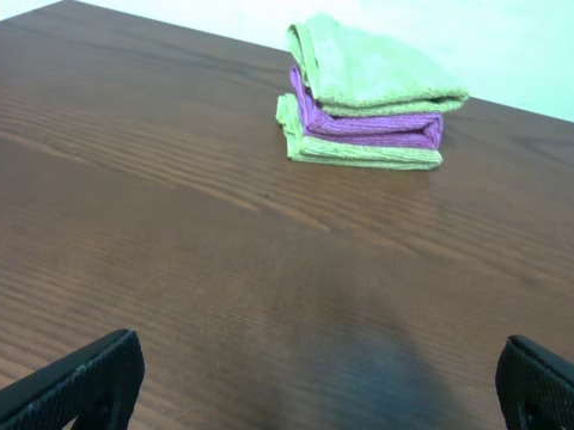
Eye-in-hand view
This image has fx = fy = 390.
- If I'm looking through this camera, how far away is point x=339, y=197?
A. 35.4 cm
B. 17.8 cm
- A
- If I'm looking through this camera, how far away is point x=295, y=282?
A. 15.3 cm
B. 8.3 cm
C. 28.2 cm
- C
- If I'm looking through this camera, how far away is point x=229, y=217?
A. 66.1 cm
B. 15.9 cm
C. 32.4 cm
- C
